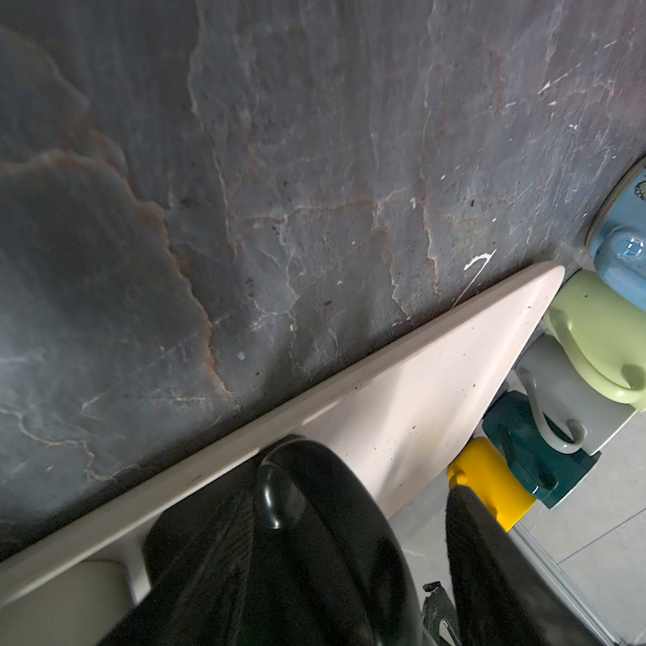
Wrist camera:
**Question:** lateral delta fingertips to the handle located at column 568, row 447
(Unit: inches)
**Answer:** right: 8.1 inches

**Question:** Along the direction of approach, how far does the handle located at column 568, row 447 lie ahead of the tips? (Unit: inches)
**Answer:** 7.2 inches

